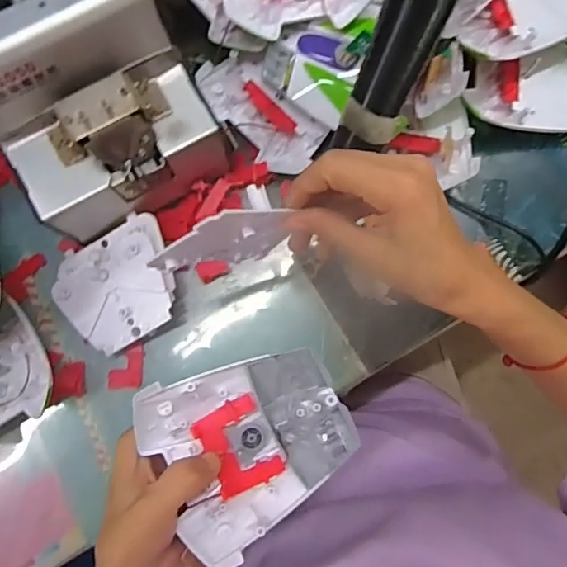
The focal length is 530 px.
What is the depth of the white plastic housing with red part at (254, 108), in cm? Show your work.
Opposite edges: (205, 62), (310, 162)
Actual span ≈ 10.9 cm
Apparent span = sqrt((310 - 205)^2 + (162 - 62)^2) = 145 px
Distance = focal length * actual span / apparent span = 530 * 10.9 / 145 = 39.8 cm
